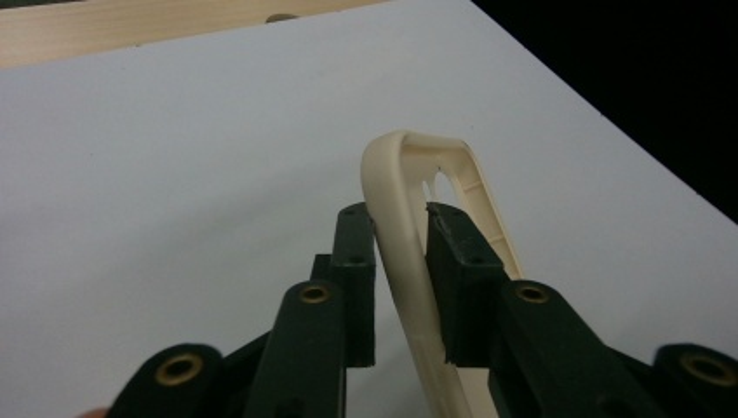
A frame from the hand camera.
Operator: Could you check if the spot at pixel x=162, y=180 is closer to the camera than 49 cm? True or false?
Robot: True
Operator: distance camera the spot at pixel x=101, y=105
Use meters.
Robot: Approximately 0.263 m
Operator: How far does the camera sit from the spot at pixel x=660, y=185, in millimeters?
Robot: Approximately 383 mm
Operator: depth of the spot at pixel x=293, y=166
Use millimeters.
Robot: Approximately 280 mm
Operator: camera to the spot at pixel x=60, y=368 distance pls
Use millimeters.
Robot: Approximately 179 mm
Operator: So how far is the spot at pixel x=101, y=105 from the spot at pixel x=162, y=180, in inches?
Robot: Approximately 3.1 in
